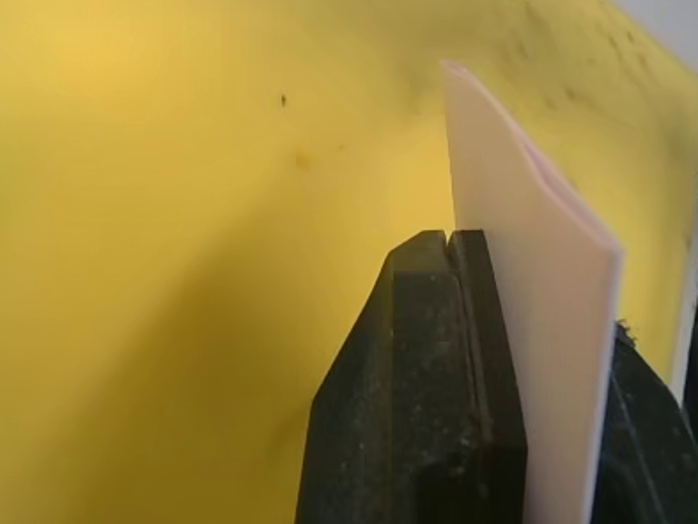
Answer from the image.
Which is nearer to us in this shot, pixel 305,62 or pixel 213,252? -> pixel 213,252
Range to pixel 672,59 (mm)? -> 364 mm
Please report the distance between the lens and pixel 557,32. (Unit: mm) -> 309 mm
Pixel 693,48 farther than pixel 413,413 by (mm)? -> 356 mm
